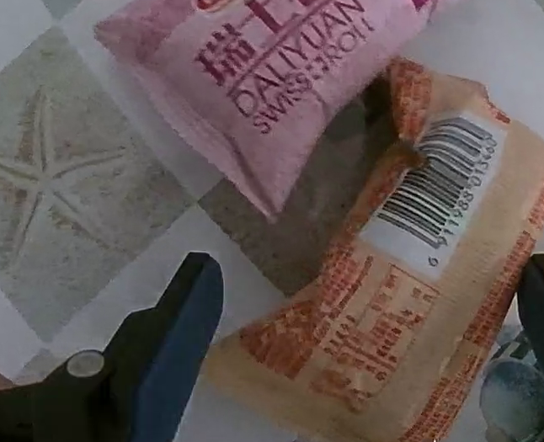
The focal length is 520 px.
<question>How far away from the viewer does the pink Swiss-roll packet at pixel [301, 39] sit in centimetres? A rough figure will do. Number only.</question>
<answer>11</answer>
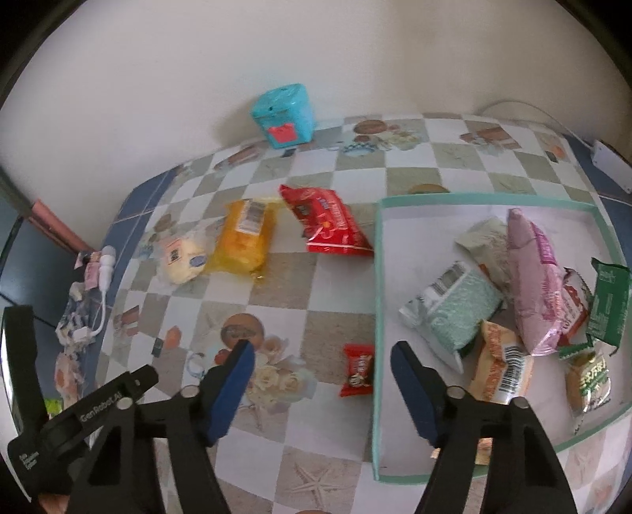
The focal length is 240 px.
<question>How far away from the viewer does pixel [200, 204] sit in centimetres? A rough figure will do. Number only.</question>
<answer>35</answer>
